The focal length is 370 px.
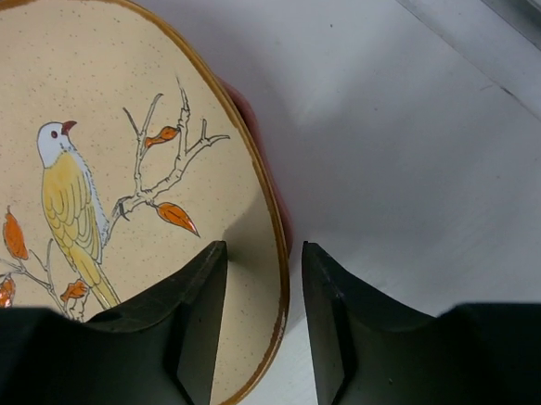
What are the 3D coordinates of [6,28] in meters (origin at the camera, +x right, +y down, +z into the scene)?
(-0.112, -0.074, 0.150)

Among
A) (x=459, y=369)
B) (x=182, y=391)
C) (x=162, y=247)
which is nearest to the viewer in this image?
(x=459, y=369)

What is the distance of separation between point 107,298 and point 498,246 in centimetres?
17.2

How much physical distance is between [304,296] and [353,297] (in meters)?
0.054

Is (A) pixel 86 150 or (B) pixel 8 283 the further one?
(B) pixel 8 283

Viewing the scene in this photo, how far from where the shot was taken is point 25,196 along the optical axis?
0.175m

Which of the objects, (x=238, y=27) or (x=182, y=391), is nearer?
(x=182, y=391)

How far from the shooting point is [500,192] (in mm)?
136

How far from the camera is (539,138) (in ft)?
0.425

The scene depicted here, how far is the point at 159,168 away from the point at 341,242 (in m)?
0.083

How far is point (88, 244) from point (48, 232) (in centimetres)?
2.4

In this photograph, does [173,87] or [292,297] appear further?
[292,297]

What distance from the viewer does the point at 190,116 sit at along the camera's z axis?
139 millimetres

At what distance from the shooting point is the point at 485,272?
5.66 inches

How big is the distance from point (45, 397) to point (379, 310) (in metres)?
0.062

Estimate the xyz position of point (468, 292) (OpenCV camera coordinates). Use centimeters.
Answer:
(7.9, 3.6, 14.7)

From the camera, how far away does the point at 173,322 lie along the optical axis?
0.070m

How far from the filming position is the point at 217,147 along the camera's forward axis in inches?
5.45

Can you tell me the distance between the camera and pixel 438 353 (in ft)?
0.128

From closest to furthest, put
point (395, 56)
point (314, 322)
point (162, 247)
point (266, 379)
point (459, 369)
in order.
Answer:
point (459, 369) → point (314, 322) → point (395, 56) → point (162, 247) → point (266, 379)

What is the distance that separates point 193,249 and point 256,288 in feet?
0.103

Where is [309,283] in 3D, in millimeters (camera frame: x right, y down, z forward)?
(13, 27, 124)

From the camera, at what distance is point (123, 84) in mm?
144
